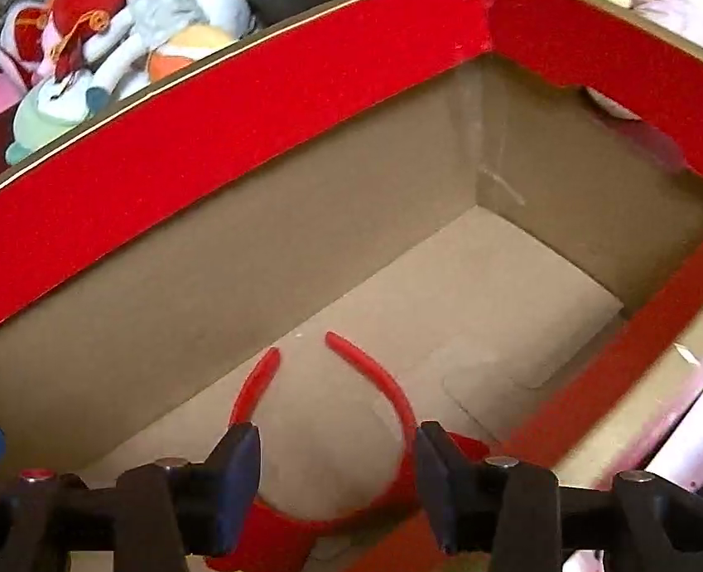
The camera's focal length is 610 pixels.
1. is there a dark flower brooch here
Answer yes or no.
no
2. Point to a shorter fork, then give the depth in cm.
no shorter fork in view
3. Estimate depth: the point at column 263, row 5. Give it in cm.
79.8
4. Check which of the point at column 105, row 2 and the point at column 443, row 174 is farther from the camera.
point at column 105, row 2
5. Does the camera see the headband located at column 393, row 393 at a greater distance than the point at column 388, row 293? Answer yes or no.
no
